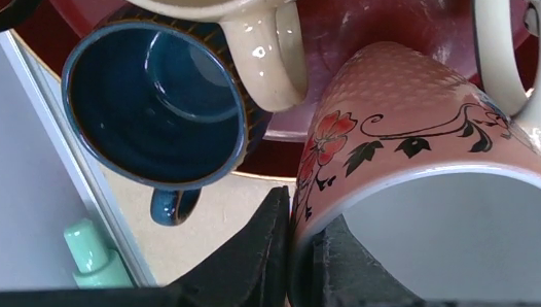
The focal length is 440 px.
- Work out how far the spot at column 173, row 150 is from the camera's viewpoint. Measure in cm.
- Roughly 21.9 cm.
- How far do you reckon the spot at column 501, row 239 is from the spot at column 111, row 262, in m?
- Estimated: 0.281 m.
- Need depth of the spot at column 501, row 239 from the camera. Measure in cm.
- 14.2 cm.
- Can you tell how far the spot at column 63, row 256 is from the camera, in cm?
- 33.8 cm.
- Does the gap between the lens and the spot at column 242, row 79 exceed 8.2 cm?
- Yep
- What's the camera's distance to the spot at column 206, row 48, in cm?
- 16.4 cm, roughly.
